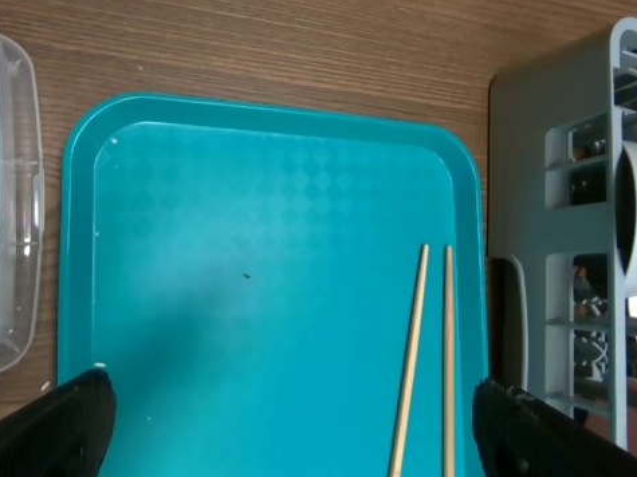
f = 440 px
closest to cam between the point at (327, 454) and the point at (44, 63)?
Pretty sure it's the point at (44, 63).
Which of the point at (152, 294) and the point at (356, 353) is the camera farther from?
The point at (356, 353), by depth.
Estimate the distance from the camera to the point at (464, 260).
Around 362 millimetres.
Quick one: depth of the point at (287, 449)?
295 millimetres, roughly.
Is the point at (263, 87) more distant from the camera than 200 millimetres?
Yes
